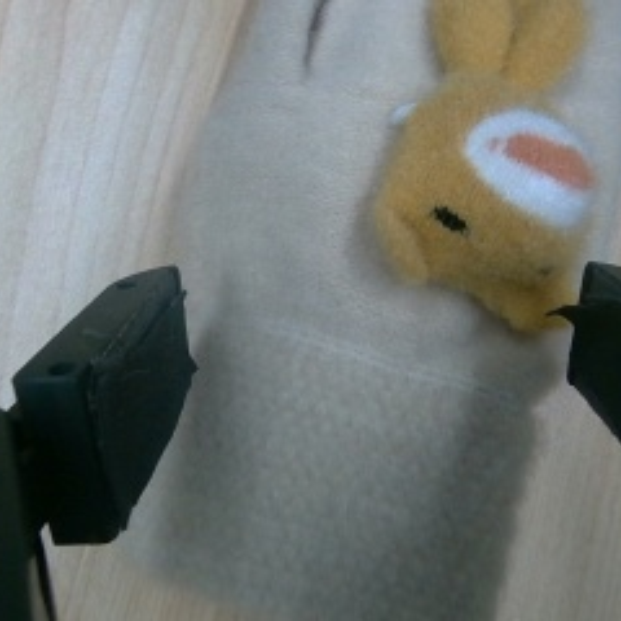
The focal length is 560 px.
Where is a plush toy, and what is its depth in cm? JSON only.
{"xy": [490, 179], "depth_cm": 9.0}
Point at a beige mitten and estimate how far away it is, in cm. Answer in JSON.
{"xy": [327, 508], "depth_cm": 10.2}
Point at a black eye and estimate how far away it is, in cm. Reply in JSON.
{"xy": [446, 216], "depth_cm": 9.3}
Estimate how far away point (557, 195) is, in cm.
9.0
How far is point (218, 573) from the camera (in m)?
0.10
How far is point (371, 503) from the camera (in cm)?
10.2
